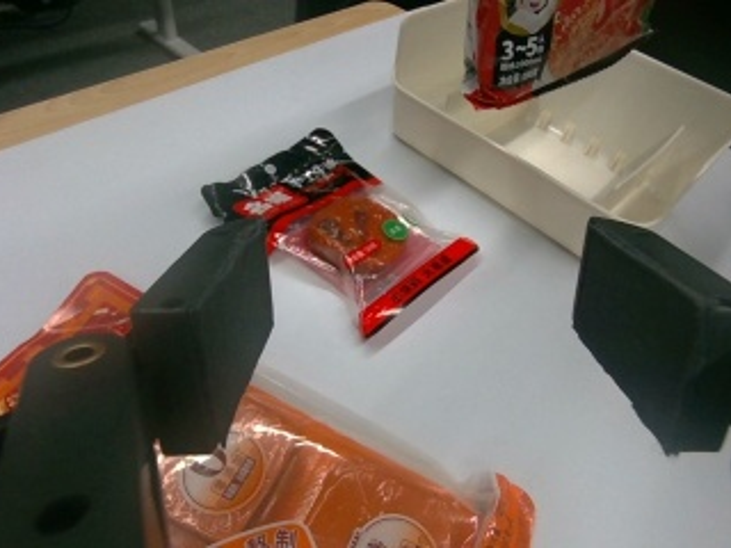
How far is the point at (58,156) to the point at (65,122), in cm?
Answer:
approx 5.7 cm
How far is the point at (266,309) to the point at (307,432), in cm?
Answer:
approx 14.7 cm
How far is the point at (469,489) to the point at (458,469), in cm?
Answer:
approx 1.1 cm
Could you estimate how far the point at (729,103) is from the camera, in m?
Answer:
0.334 m, roughly.
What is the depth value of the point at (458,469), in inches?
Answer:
Depth: 9.4 in.
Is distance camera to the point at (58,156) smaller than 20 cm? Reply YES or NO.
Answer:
NO.
